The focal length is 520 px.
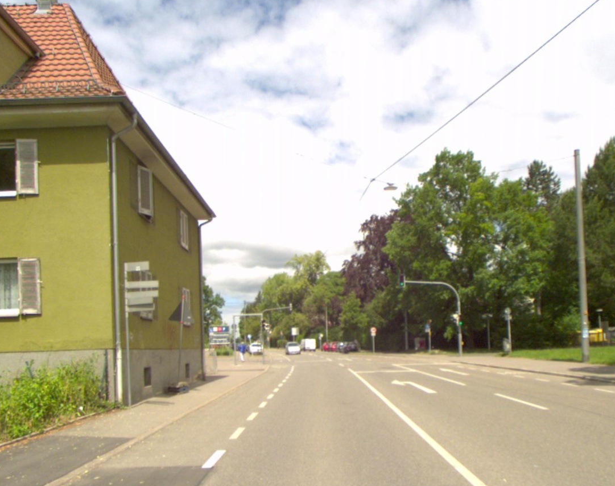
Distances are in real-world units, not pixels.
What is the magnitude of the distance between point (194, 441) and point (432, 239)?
4326cm

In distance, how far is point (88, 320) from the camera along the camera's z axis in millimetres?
11731

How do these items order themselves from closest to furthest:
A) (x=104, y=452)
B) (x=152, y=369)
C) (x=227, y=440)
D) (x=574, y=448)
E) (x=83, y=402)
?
(x=574, y=448) < (x=104, y=452) < (x=227, y=440) < (x=83, y=402) < (x=152, y=369)

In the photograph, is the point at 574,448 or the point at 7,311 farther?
the point at 7,311

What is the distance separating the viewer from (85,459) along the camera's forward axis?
281 inches

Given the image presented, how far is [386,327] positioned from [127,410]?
1922 inches

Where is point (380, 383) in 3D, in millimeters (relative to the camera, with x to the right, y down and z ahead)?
(2669, 5058, 18122)

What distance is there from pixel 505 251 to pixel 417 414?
36.1m

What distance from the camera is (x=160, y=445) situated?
825cm

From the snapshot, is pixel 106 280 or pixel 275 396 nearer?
pixel 106 280

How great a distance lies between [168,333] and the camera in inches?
627

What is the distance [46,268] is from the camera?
39.3ft

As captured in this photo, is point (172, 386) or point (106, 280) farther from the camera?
point (172, 386)

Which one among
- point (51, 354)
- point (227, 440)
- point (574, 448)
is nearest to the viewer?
point (574, 448)

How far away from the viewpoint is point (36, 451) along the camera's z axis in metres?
7.71

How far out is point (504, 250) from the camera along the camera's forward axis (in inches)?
1711

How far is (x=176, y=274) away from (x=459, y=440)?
12.1m

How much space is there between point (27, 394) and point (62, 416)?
40.7 inches

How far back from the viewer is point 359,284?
71558mm

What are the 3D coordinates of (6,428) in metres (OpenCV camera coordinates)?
(-4.85, 2.96, 8.00)

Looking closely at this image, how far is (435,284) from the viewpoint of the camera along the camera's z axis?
48.1 meters

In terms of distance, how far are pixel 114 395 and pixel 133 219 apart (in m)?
4.64

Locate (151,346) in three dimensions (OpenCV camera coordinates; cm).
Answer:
(-436, 289, 1425)
